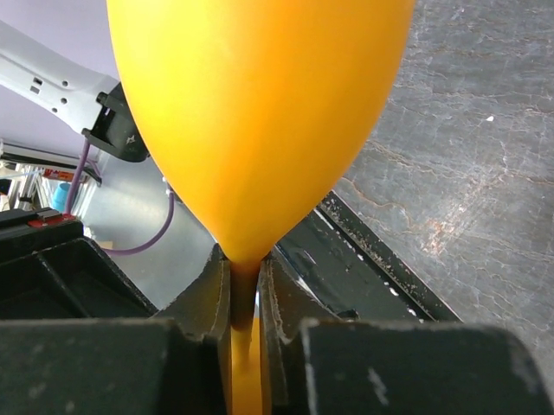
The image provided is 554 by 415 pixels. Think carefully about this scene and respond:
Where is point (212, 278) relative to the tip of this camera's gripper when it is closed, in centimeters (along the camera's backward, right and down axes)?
(4.6, -0.7, 0.2)

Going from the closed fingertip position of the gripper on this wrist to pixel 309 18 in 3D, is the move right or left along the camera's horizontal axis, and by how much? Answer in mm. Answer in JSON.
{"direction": "right", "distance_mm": 18}

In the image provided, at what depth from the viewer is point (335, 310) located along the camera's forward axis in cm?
34.8

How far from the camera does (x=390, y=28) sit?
86 mm

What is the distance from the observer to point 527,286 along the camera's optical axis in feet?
0.843

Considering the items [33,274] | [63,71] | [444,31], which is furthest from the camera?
[63,71]

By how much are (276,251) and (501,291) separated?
20.4 cm

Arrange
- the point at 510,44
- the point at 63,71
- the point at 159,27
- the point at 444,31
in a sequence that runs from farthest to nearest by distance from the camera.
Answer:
the point at 63,71 → the point at 444,31 → the point at 510,44 → the point at 159,27

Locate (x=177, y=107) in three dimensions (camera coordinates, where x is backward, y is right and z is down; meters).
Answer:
(-0.084, -0.023, -0.023)

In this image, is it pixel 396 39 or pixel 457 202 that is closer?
pixel 396 39

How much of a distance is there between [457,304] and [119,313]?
0.788 feet

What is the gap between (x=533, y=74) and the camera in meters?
0.270

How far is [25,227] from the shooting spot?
15.3 cm

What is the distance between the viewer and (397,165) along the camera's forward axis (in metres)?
0.328

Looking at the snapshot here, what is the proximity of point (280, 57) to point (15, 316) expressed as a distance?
14.0 centimetres

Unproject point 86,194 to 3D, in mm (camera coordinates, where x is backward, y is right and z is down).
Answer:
(-804, -426, -30)

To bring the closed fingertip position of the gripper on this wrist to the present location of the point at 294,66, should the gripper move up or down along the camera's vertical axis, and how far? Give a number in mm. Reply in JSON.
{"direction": "up", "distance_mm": 47}

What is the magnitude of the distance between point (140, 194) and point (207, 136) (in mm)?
585

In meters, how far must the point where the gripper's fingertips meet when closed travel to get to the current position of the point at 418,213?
0.206

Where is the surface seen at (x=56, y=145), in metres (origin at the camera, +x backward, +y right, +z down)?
(-0.717, -0.442, -0.124)

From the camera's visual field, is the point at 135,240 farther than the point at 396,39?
Yes

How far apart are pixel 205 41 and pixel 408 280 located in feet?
0.925

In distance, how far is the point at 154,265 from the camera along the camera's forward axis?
570mm

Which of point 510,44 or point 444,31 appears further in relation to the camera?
point 444,31

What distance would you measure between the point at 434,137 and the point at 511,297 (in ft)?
0.429

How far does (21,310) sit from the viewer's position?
0.141 meters

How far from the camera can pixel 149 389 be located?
0.030 m
